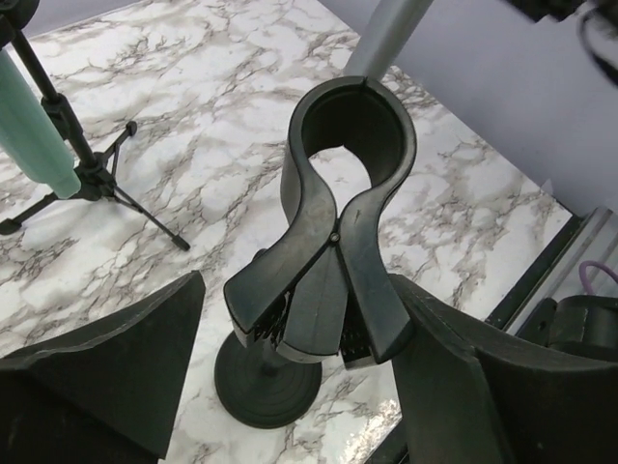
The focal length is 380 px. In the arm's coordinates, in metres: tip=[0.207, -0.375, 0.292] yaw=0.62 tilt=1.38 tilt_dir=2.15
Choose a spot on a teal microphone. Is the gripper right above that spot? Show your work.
Teal microphone: pixel (31, 139)
Where the gripper would land: (295, 284)
Error right in the image ≈ -0.156 m
Error up in the image ≈ 0.107 m
Image right, in the arm's axes = (cos(yaw), sin(yaw)) = (cos(0.62), sin(0.62)) = (0.814, 0.581)
Image up, in the arm's axes = (-sin(yaw), cos(yaw)) = (-0.581, 0.814)
Move = error right × image right + error up × image up = -0.156 × (0.814, 0.581) + 0.107 × (-0.581, 0.814) = (-0.189, -0.004) m
New position = tip + move = (0.207, -0.375) + (-0.189, -0.004) = (0.018, -0.379) m
Length of the move = √((-0.189)² + (-0.004)²) = 0.189 m
Lined up (within 0.02 m)? 0.189 ≥ 0.02, so no
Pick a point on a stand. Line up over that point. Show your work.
Stand: pixel (99, 184)
Where the gripper would land: (295, 284)
Error right in the image ≈ -0.180 m
Error up in the image ≈ 0.183 m
Image right, in the arm's axes = (cos(yaw), sin(yaw)) = (cos(0.62), sin(0.62)) = (0.814, 0.581)
Image up, in the arm's axes = (-sin(yaw), cos(yaw)) = (-0.581, 0.814)
Move = error right × image right + error up × image up = -0.180 × (0.814, 0.581) + 0.183 × (-0.581, 0.814) = (-0.253, 0.044) m
New position = tip + move = (0.207, -0.375) + (-0.253, 0.044) = (-0.046, -0.331) m
Length of the move = √((-0.253)² + 0.044²) = 0.257 m
Already lined up (within 0.02 m)? 0.257 ≥ 0.02, so no
